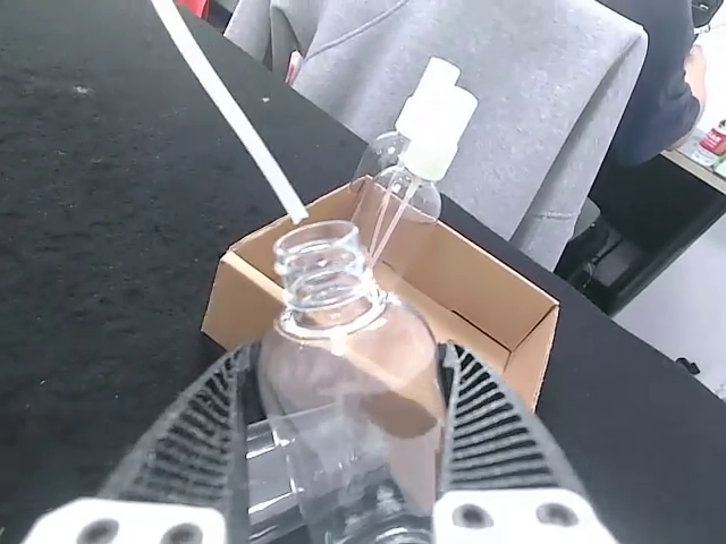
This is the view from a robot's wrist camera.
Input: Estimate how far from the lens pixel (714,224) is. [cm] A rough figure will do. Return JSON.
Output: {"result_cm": 89}
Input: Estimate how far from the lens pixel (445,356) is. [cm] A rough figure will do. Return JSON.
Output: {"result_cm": 12}
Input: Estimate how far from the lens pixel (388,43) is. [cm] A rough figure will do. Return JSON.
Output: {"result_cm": 50}
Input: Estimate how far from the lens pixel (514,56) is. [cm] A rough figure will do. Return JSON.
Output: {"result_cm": 47}
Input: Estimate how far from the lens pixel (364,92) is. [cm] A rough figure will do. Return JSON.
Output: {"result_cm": 51}
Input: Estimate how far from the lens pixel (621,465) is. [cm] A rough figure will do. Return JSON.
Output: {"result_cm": 30}
